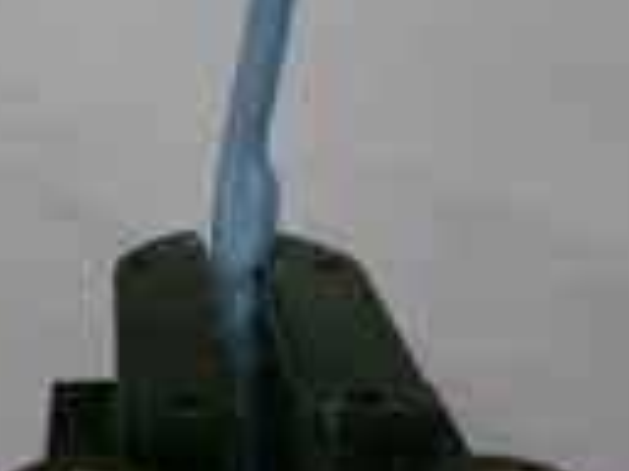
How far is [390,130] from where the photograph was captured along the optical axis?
0.640ft

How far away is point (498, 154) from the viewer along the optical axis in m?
0.19

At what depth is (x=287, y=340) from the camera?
0.09 meters

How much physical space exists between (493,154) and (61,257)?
0.08m

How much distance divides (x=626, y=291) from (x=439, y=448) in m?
0.10

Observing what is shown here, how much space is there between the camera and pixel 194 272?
0.10 meters

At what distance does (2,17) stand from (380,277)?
11.7 centimetres

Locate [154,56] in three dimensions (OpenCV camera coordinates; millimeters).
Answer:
(-34, -37, 221)

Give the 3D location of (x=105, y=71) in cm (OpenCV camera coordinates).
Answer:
(-4.4, -3.5, 22.2)

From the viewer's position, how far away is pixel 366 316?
92 mm

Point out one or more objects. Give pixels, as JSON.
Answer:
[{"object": "blue hanger", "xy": [253, 41]}]

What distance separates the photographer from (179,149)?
20.5 cm

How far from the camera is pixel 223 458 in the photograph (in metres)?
0.08

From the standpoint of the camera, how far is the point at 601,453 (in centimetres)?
15.5
